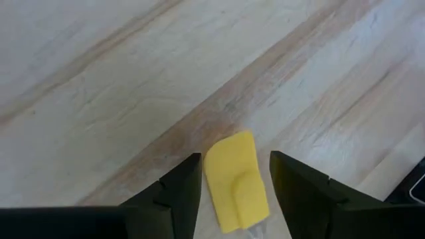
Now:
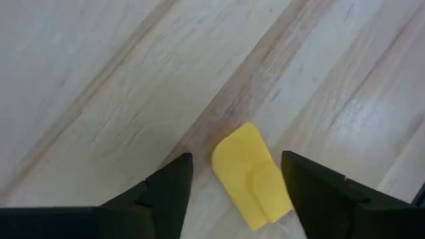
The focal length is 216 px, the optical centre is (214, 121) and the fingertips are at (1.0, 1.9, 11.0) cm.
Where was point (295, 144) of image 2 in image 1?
[282, 149]
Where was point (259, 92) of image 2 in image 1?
[261, 94]
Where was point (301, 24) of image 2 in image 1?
[311, 42]
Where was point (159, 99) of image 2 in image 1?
[165, 78]
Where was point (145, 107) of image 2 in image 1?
[150, 82]
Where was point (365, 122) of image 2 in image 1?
[342, 146]
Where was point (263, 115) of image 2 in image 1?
[259, 117]
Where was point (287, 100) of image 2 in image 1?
[283, 108]
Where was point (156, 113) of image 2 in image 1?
[159, 91]
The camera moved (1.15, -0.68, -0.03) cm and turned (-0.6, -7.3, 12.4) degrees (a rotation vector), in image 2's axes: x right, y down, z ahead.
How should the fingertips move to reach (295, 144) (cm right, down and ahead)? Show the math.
Same point in image 1: (282, 149)
Lens distortion: small
Without the rotation = (282, 149) rotated by (0.6, 7.3, -12.4) degrees = (318, 129)
Disparity in x = 318 - 295 = 23 px
Pixels from centre = 318 - 214 = 104 px
Depth = (focal length × move right - pixels from centre × move ahead) / disparity = (216 × 1.15 - 104 × (-0.03)) / 23 = (248.4 - (-3.12)) / 23 = 251.52 / 23 = 10.9 cm
Right of the camera = (x - centre x) × depth / focal length = (295 - 214) × 10.9 / 216 = 4.1 cm
Down from the camera = (y - centre y) × depth / focal length = (144 - 121) × 10.9 / 216 = 1.2 cm
Offset = (right, down, depth) - fingertips = (4.1, 1.2, 10.9) - (1.0, 1.9, 11.0) = (3.1, -0.7, -0.1) cm
Is that point where the fingertips would close? maybe
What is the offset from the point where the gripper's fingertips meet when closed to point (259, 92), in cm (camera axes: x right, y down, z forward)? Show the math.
Same point in image 1: (261, 94)
Lens distortion: small
Without the rotation = (261, 94) rotated by (0.6, 7.3, -12.4) degrees = (283, 78)
Disparity in x = 283 - 259 = 24 px
Pixels from centre = 283 - 214 = 69 px
Depth = (focal length × move right - pixels from centre × move ahead) / disparity = (216 × 1.15 - 69 × (-0.03)) / 24 = (248.4 - (-2.07)) / 24 = 250.47 / 24 = 10.4 cm
Right of the camera = (x - centre x) × depth / focal length = (259 - 214) × 10.4 / 216 = 2.2 cm
Down from the camera = (y - centre y) × depth / focal length = (92 - 121) × 10.4 / 216 = -1.4 cm
Offset = (right, down, depth) - fingertips = (2.2, -1.4, 10.4) - (1.0, 1.9, 11.0) = (1.2, -3.3, -0.6) cm
Is that point where the fingertips would close? no
